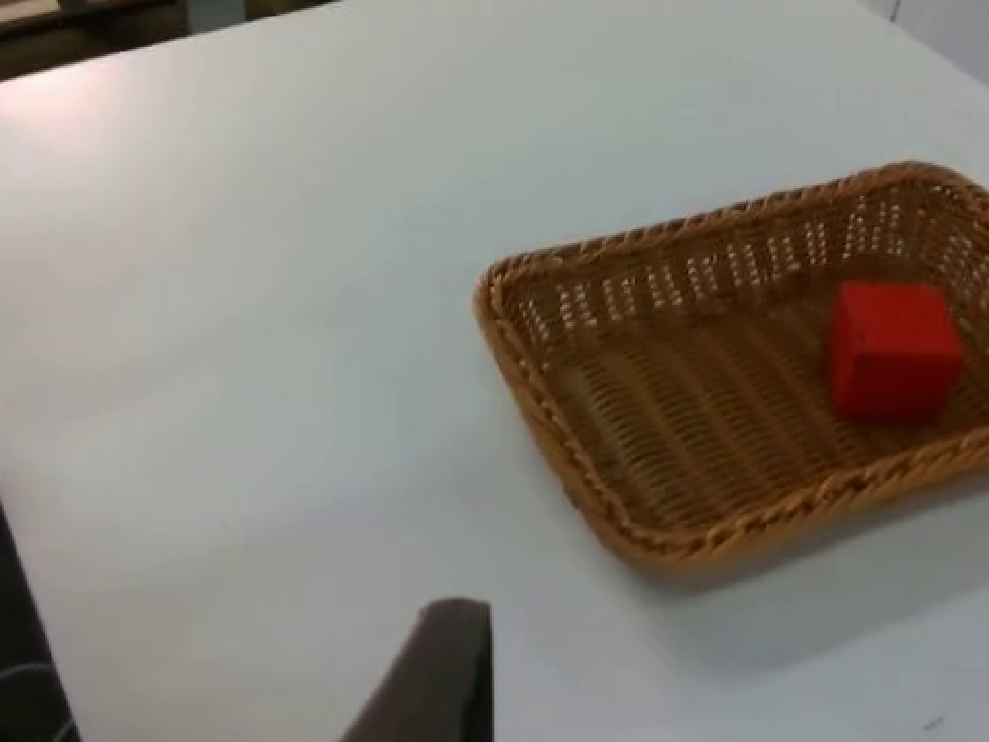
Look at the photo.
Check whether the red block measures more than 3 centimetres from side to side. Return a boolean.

True

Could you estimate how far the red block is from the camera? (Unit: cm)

Approximately 55.9 centimetres

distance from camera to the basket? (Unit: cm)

Approximately 62.9 centimetres

